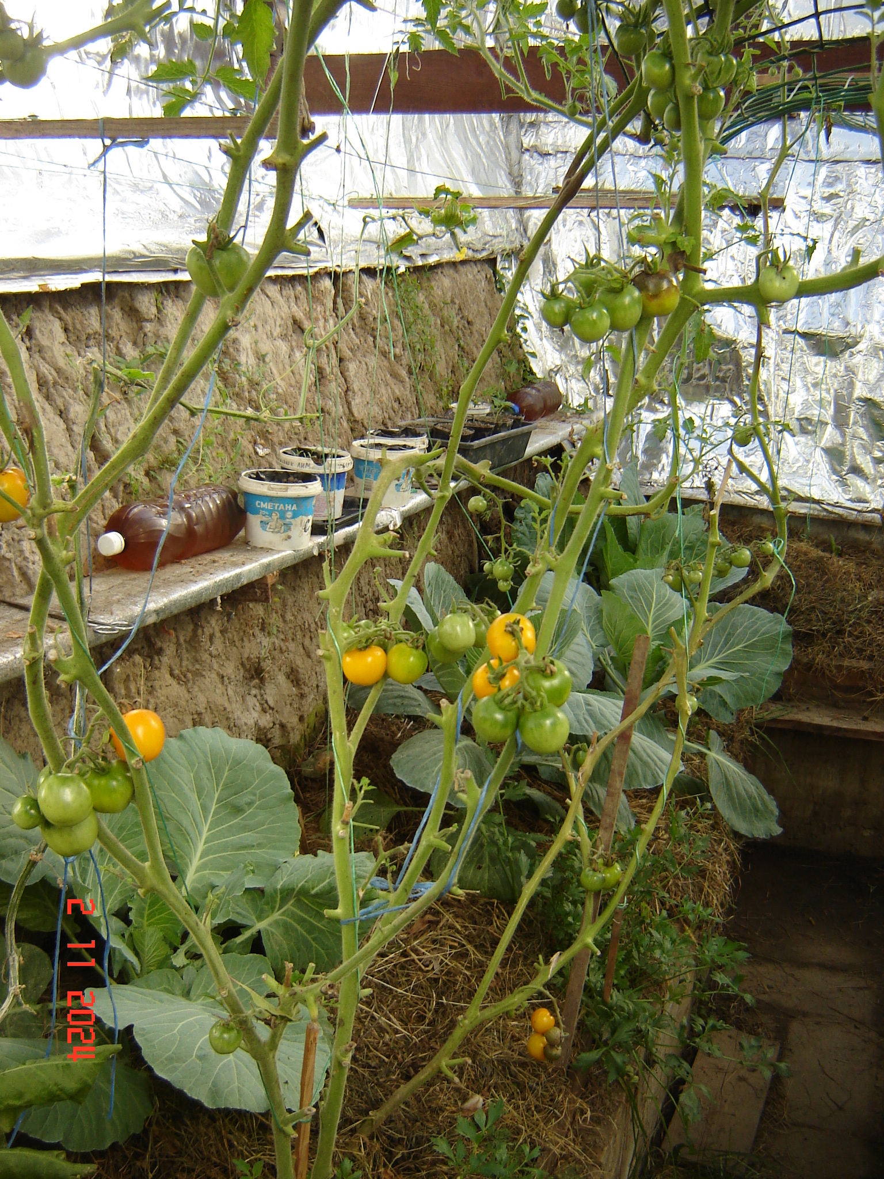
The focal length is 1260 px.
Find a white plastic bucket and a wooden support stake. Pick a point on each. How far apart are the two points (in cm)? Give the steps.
White plastic bucket: pixel (278, 507), depth: about 263.8 cm
Wooden support stake: pixel (605, 843), depth: about 216.3 cm
Offset in the image plane: about 86.9 cm
Depth offset = 263.8 - 216.3 = 47.5 cm
Total distance = sqrt(offset in the image plane^2 + depth offset^2) = sqrt(86.9^2 + 47.5^2) = 99.0 cm
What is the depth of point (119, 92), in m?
2.489
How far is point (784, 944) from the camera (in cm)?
381.5
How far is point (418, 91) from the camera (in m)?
2.366
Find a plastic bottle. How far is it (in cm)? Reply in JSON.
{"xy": [184, 527], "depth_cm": 255.8}
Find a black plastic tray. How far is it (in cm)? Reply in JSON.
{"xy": [483, 438], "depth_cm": 337.4}
